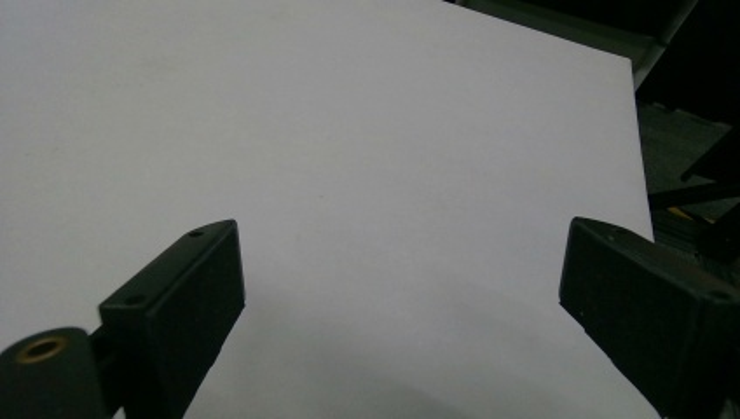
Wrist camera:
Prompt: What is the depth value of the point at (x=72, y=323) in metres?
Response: 0.124 m

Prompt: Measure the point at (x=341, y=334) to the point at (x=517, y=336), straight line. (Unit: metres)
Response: 0.069 m

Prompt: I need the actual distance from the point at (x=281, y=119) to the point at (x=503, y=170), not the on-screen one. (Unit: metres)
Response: 0.131 m

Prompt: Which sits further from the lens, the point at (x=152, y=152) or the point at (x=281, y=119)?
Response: the point at (x=281, y=119)

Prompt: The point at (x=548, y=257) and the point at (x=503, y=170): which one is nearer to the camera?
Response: the point at (x=548, y=257)

